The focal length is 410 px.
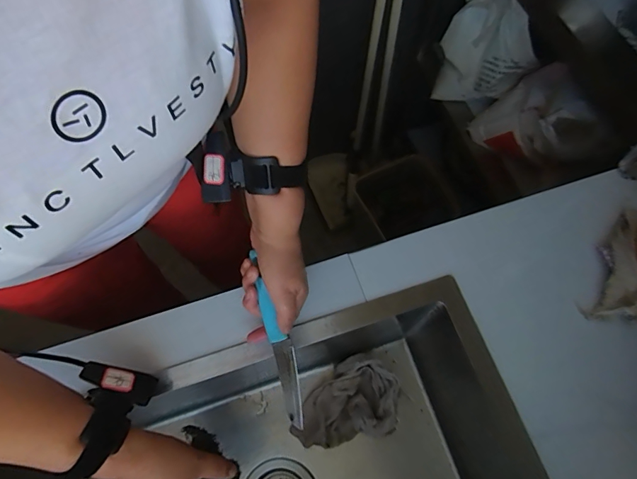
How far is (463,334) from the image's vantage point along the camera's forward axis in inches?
18.64

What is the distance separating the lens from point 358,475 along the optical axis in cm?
58.8

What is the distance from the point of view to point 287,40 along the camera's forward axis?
35.0 centimetres

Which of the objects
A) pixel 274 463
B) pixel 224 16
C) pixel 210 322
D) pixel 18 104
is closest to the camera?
pixel 18 104

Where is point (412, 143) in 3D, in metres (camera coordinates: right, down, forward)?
(0.319, -0.327, 1.392)

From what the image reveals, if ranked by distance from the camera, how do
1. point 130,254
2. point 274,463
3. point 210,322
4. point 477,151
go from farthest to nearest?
point 477,151
point 130,254
point 274,463
point 210,322

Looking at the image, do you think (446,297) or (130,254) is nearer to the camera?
(446,297)

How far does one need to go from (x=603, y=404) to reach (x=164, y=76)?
1.792ft

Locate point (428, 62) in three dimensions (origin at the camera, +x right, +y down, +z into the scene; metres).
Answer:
(0.283, -0.453, 1.049)

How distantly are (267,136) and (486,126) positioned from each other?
0.701 meters

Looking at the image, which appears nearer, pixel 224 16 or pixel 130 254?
pixel 224 16

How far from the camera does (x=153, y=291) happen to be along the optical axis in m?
0.710

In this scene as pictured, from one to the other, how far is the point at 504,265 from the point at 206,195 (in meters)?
0.382

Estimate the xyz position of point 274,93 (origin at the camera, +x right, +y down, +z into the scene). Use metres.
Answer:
(-0.039, -0.129, 0.362)

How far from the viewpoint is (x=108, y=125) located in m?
0.194

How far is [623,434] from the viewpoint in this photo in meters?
0.447

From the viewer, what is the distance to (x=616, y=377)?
18.05 inches

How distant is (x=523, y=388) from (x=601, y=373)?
0.290 feet

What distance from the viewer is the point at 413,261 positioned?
0.547 metres

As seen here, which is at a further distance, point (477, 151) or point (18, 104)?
point (477, 151)

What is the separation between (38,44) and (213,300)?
1.159ft

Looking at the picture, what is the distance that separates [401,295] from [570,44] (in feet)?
1.546

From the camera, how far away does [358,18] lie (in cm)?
90.8
